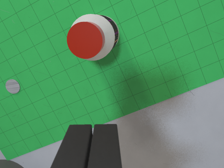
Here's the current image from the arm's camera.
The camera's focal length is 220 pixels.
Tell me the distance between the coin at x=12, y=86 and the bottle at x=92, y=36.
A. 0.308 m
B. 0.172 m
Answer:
B
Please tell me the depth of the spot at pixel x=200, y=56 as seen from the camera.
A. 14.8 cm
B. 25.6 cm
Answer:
B
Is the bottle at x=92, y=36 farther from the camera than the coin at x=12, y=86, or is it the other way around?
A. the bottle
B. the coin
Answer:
B
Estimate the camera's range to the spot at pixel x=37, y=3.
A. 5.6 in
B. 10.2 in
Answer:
B
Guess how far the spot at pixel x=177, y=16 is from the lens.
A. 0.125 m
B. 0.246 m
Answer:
B
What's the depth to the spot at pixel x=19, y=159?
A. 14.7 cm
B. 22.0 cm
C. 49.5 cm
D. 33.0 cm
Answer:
D
